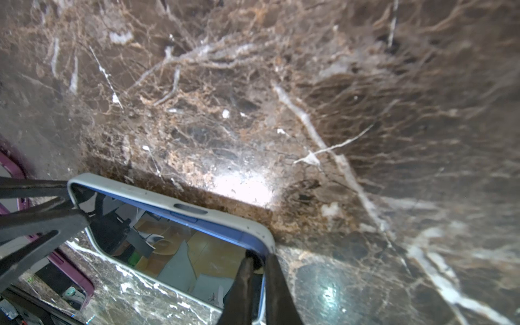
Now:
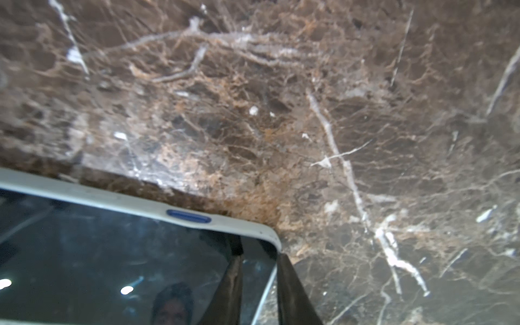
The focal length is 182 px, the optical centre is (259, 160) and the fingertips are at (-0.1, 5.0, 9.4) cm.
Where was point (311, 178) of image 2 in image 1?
[297, 176]
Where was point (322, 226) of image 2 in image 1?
[323, 232]
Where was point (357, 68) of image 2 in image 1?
[328, 39]
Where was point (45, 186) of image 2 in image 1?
[109, 185]
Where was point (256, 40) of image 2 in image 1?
[214, 48]
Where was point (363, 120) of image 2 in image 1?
[352, 102]
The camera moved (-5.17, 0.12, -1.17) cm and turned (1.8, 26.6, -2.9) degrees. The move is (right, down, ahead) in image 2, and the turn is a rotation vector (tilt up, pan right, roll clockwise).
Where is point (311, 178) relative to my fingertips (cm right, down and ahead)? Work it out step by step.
Match in image 1: (297, 176)
Lens distortion: small
Without the rotation = (297, 176) rotated by (-1.8, -26.6, 2.9) degrees = (210, 182)
Parallax in x = 210 - 311 = -101 px
Pixels from centre = 210 - 259 = -49 px
Depth = (focal length * move right - pixels from centre * move ahead) / parallax = (182 * (-5.17) - (-49) * (-1.17)) / (-101) = (-940.94 - 57.33) / (-101) = -998.27 / (-101) = 9.9 cm
Right of the camera = (x - centre x) * depth / focal length = (311 - 259) * 9.9 / 182 = 2.8 cm
Down from the camera = (y - centre y) * depth / focal length = (178 - 160) * 9.9 / 182 = 1.0 cm
From the fingertips = (right, down, depth) - fingertips = (2.8, 1.0, 9.9) - (-0.1, 5.0, 9.4) = (2.9, -4.0, 0.5) cm
Between the fingers? no
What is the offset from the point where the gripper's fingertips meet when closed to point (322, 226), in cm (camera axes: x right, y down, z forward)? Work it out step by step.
Match in image 1: (323, 232)
Lens distortion: small
Without the rotation = (323, 232) rotated by (-1.8, -26.6, 2.9) degrees = (232, 236)
Parallax in x = 232 - 322 = -90 px
Pixels from centre = 232 - 259 = -27 px
Depth = (focal length * move right - pixels from centre * move ahead) / parallax = (182 * (-5.17) - (-27) * (-1.17)) / (-90) = (-940.94 - 31.59) / (-90) = -972.53 / (-90) = 10.8 cm
Right of the camera ≈ 3.7 cm
Down from the camera ≈ 3.7 cm
From the fingertips = (right, down, depth) - fingertips = (3.7, 3.7, 10.8) - (-0.1, 5.0, 9.4) = (3.8, -1.3, 1.4) cm
Between the fingers? no
